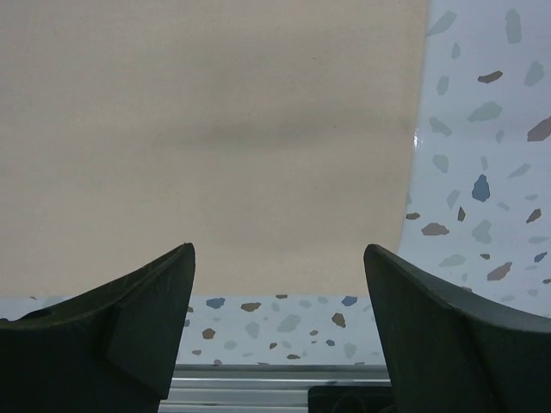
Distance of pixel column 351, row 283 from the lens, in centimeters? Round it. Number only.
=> 29
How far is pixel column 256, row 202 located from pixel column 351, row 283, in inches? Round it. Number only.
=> 4
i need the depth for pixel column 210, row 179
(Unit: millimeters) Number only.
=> 249
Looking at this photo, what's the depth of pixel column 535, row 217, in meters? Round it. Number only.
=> 0.25
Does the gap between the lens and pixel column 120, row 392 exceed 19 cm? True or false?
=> False.
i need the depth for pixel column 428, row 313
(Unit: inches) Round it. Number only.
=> 3
